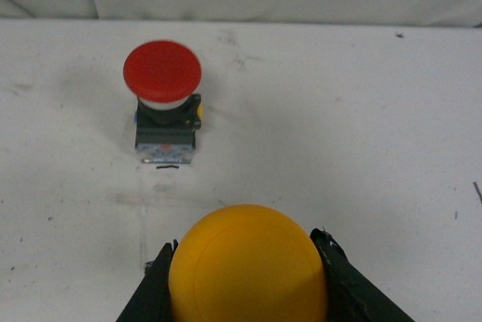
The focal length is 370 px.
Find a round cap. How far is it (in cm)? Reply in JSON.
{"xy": [247, 276], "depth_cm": 8.1}
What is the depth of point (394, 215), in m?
0.23
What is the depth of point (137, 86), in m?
0.18
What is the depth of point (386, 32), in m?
0.30
